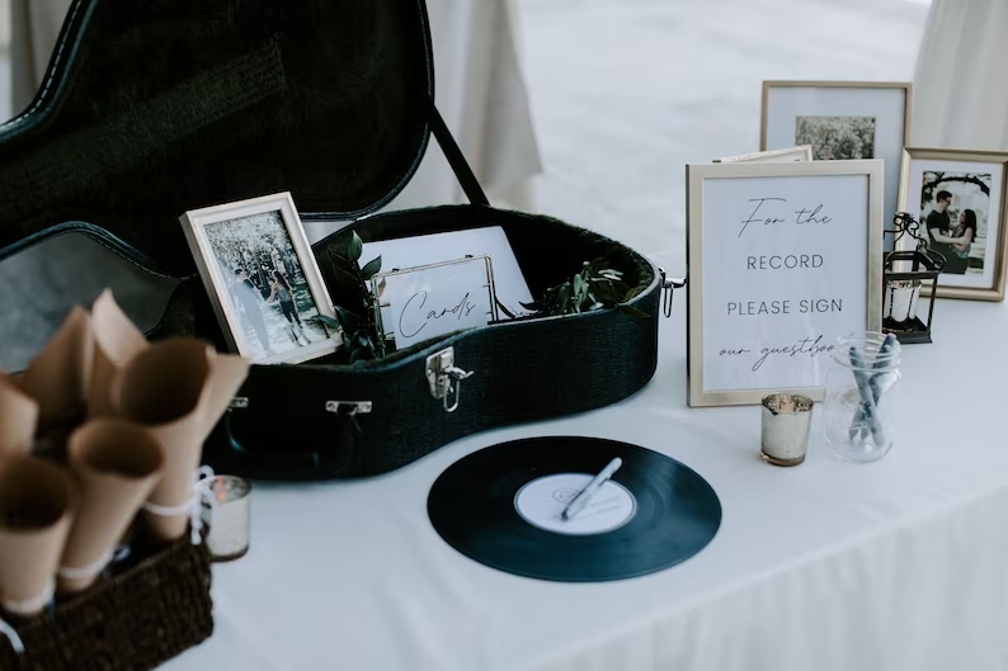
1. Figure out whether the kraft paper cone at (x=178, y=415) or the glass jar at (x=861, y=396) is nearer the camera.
The kraft paper cone, it seems.
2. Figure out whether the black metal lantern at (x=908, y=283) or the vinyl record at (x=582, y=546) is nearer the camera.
The vinyl record, it seems.
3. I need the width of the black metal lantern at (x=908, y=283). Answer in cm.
Approximately 6.9 centimeters.
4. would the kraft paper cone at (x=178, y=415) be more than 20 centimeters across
no
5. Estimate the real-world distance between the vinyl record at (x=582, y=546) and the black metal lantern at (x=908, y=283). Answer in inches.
Close to 26.0 inches.
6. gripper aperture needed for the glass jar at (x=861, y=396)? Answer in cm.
I'd say 7.2 centimeters.
